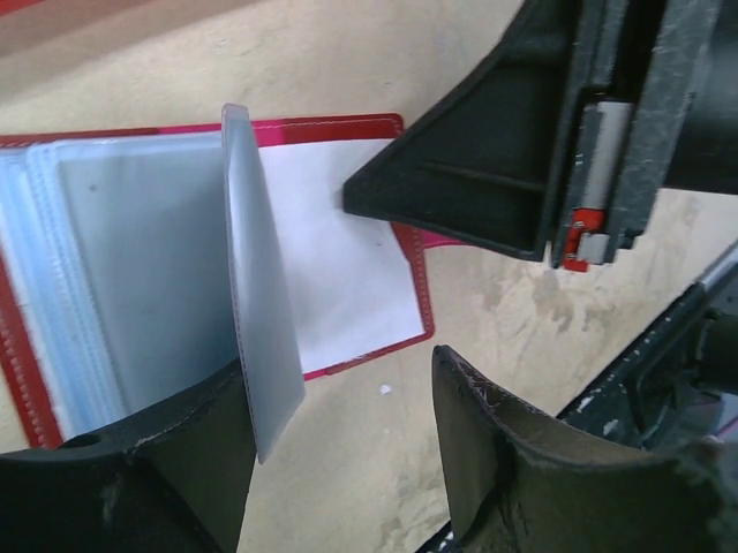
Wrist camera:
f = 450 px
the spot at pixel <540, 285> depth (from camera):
26.7 cm
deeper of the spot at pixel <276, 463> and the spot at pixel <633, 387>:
The spot at pixel <633, 387>
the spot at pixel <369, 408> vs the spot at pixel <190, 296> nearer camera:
The spot at pixel <190, 296>
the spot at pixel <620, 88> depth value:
12.0 cm
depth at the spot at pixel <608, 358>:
31.9 cm
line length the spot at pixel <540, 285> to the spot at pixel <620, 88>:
16.1 cm
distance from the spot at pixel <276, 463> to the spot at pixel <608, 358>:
24.7 cm
